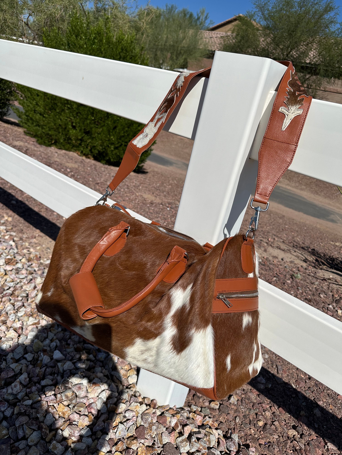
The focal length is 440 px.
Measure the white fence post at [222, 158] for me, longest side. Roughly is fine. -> ~31in
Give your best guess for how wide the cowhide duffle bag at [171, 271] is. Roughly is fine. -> ~18in
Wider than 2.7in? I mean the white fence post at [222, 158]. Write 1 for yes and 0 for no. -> 1
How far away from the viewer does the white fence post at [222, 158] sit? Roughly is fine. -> ~39in
